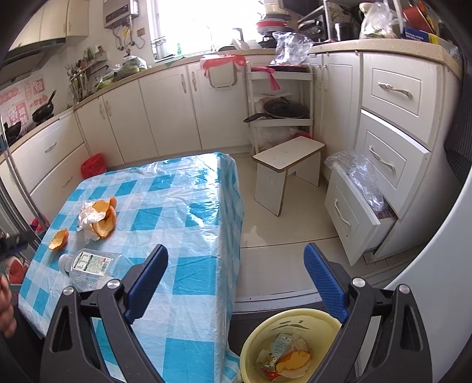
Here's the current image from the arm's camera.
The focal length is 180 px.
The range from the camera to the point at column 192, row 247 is 24.5 cm.
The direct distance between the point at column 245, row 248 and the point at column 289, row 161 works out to 40.7 cm.
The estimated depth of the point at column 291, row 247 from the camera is 70.7 cm.
